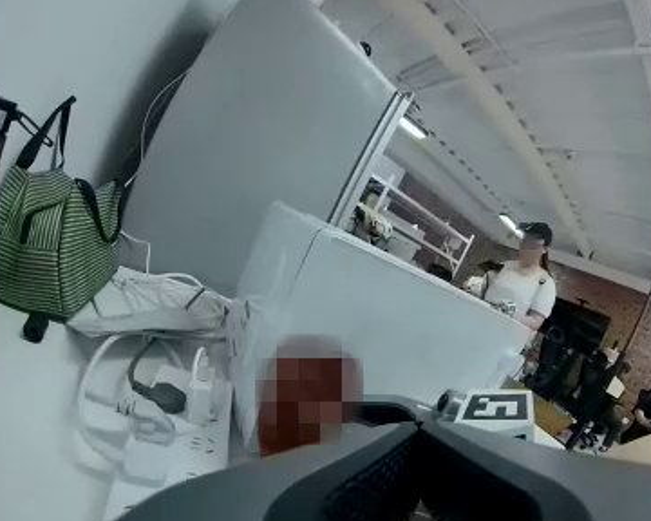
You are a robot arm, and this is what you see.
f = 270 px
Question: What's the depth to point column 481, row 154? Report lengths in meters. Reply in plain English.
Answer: About 3.36 m.

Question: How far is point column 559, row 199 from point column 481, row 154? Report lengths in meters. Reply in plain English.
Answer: About 1.28 m, straight-line.

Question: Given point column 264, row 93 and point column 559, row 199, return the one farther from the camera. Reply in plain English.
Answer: Point column 559, row 199 is farther.

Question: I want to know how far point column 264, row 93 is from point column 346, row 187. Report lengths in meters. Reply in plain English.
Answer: My estimate is 0.34 m.

